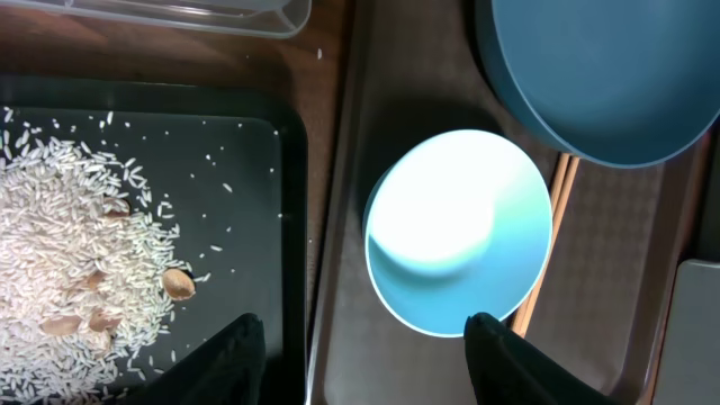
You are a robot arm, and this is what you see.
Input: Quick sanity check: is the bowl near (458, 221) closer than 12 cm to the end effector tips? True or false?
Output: False.
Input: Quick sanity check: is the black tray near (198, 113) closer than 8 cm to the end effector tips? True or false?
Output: False.
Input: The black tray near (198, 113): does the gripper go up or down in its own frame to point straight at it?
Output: Up.
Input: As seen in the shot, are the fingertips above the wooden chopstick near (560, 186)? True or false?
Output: False.
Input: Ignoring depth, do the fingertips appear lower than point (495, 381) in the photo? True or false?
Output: False.
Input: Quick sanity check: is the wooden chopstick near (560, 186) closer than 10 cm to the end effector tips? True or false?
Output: False.
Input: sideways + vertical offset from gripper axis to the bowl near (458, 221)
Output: 6.7 cm right; 5.0 cm down.
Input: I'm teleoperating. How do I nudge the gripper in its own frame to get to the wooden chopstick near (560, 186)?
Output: 14.9 cm right; 3.6 cm down; 18.0 cm forward.
